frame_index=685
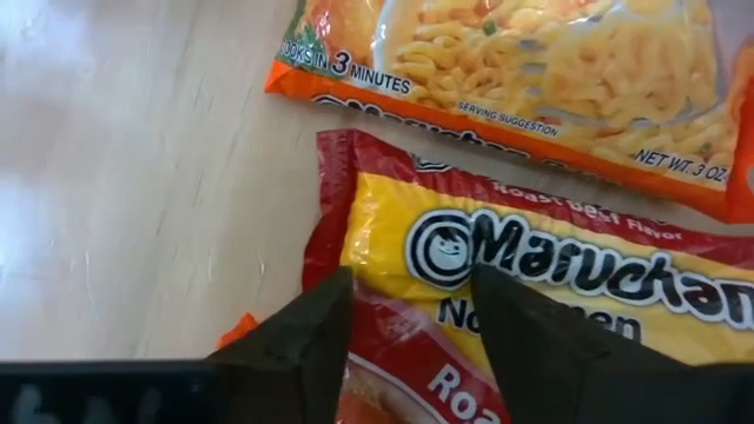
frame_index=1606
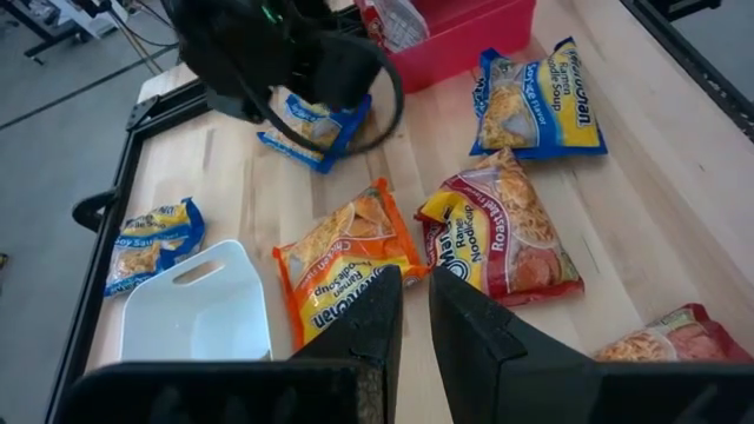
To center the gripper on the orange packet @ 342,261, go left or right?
left
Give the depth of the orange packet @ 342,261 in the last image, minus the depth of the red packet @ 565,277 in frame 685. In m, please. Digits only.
0.252
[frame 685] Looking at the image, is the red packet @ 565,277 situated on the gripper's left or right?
right
